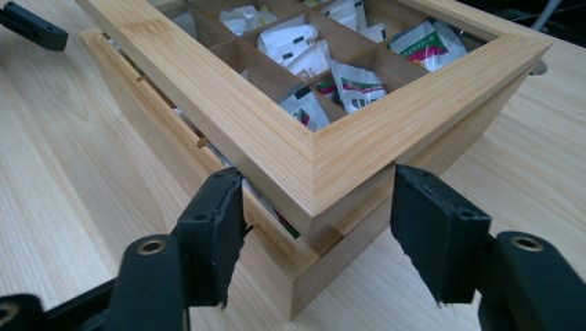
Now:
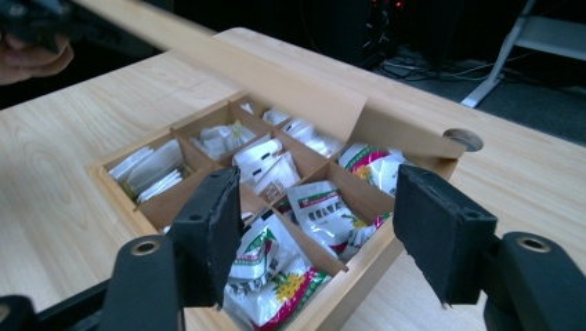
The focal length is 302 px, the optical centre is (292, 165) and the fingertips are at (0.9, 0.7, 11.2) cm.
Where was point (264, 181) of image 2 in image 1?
[296, 66]
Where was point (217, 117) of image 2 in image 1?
[240, 1]
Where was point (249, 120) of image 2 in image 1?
[278, 5]
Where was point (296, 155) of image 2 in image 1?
[334, 43]
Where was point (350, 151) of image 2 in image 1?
[404, 38]
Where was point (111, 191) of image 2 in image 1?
[112, 59]
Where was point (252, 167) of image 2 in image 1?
[281, 50]
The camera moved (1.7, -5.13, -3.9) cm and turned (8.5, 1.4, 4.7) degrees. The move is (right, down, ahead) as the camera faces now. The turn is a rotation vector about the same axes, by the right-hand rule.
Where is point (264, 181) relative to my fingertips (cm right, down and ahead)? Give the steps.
Match in image 1: (296, 66)
Lens distortion: small
With the camera's turn undone = (296, 66) rotated by (-8.5, -1.4, -4.7) degrees = (283, 114)
Disparity in y = 114 - 181 = -67 px
Pixels from centre = 114 - 165 = -51 px
Depth = (focal length * move down - pixels from centre * move ahead) / disparity = (302 * (-5.13) - (-51) * (-3.9)) / (-67) = (-1549.26 - 198.9) / (-67) = -1748.16 / (-67) = 26.1 cm
Right of the camera = (x - centre x) * depth / focal length = (264 - 292) * 26.1 / 302 = -2.4 cm
Down from the camera = (y - centre y) * depth / focal length = (181 - 165) * 26.1 / 302 = 1.4 cm
From the fingertips = (right, down, depth) - fingertips = (-2.4, 1.4, 26.1) - (0.9, 0.7, 11.2) = (-3.3, 0.7, 14.9) cm
Would the fingertips close on that exact spot? no
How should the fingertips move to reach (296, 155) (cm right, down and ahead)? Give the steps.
Match in image 1: (334, 43)
Lens distortion: small
With the camera's turn undone = (334, 43) rotated by (-8.5, -1.4, -4.7) degrees = (317, 90)
Disparity in y = 90 - 155 = -65 px
Pixels from centre = 90 - 165 = -75 px
Depth = (focal length * move down - pixels from centre * move ahead) / disparity = (302 * (-5.13) - (-75) * (-3.9)) / (-65) = (-1549.26 - 292.5) / (-65) = -1841.76 / (-65) = 28.3 cm
Right of the camera = (x - centre x) * depth / focal length = (296 - 292) * 28.3 / 302 = 0.4 cm
Down from the camera = (y - centre y) * depth / focal length = (155 - 165) * 28.3 / 302 = -0.9 cm
From the fingertips = (right, down, depth) - fingertips = (0.4, -0.9, 28.3) - (0.9, 0.7, 11.2) = (-0.5, -1.6, 17.1) cm
Would the fingertips close on that exact spot? no
